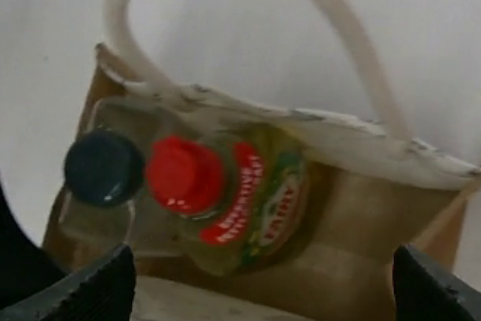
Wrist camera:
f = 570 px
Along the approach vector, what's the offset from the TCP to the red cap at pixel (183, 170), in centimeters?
6.6 cm.

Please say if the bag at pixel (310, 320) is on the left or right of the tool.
Right.

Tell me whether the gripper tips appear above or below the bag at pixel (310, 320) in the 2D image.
Above.

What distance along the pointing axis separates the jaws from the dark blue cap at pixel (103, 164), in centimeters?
8.9 cm.

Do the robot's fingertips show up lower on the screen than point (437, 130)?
Yes.

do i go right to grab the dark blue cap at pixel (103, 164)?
No.

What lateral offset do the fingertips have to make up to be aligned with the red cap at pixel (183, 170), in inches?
1.3 in to the left.

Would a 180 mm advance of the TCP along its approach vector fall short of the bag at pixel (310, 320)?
No.

